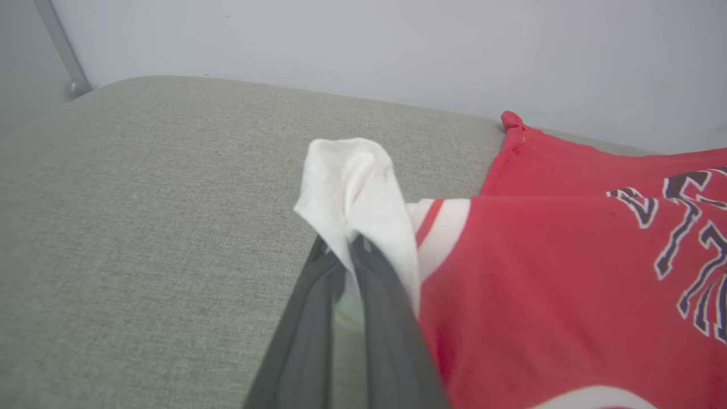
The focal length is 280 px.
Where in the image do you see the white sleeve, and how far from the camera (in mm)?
[351,182], 95 mm

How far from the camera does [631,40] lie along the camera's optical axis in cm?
47.1

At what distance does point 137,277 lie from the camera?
0.497ft

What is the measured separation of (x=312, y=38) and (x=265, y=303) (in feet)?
1.620

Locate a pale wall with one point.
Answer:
(397, 51)

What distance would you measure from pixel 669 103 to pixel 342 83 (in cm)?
67.6

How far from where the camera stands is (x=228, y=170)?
226 mm

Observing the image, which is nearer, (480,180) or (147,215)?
(147,215)

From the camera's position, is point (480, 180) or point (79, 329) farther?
point (480, 180)

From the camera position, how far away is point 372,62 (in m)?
0.525

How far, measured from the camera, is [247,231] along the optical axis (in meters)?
0.183

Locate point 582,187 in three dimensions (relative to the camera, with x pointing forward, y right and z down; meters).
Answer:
(0.279, 0.226, -0.007)

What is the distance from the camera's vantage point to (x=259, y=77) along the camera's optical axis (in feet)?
1.826

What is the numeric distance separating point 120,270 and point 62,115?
0.829 feet

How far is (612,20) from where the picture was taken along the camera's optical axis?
1.488ft

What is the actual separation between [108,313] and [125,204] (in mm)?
82

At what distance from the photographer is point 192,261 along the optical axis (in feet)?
0.534

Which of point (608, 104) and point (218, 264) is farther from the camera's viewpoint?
point (608, 104)

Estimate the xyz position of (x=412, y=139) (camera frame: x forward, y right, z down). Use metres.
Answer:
(0.305, 0.055, -0.060)
